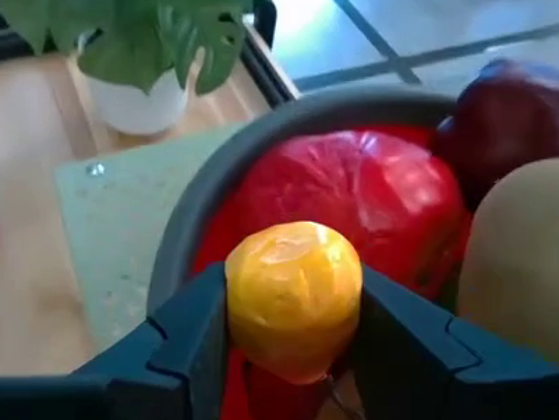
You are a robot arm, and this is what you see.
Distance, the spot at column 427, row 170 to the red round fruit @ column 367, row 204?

Approximately 2.6 centimeters

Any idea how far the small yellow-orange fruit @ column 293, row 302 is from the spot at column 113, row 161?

Approximately 19.5 centimeters

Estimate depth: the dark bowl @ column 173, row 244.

Approximately 14.4 centimeters

